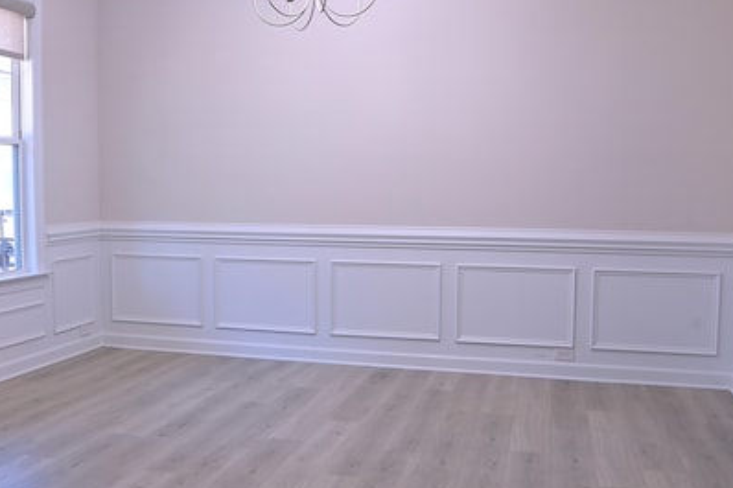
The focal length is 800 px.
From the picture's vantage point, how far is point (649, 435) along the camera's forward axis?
13.7 feet

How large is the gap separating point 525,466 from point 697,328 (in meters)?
2.10

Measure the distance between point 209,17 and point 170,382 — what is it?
260 cm

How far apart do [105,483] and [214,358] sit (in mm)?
2458

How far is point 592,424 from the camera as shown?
4.34 m

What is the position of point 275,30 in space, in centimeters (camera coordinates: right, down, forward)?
(-64, -149, 559)

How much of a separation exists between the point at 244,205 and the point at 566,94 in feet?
7.55

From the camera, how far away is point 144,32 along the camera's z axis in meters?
5.82

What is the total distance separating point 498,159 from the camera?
535cm

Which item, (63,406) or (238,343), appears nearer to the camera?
(63,406)

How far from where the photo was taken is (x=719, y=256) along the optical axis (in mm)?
5137

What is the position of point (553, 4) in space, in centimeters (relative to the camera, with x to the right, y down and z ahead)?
(117, -151, 525)

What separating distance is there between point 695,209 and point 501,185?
45.9 inches

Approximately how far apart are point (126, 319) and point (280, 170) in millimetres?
1691

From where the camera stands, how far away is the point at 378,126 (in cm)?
548

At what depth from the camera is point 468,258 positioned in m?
5.41

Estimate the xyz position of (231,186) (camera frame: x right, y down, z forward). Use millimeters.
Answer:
(-984, -414, 5763)

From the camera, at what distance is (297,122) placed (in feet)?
18.4

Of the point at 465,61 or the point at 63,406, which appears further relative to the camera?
the point at 465,61

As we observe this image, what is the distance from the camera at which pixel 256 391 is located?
15.9 feet
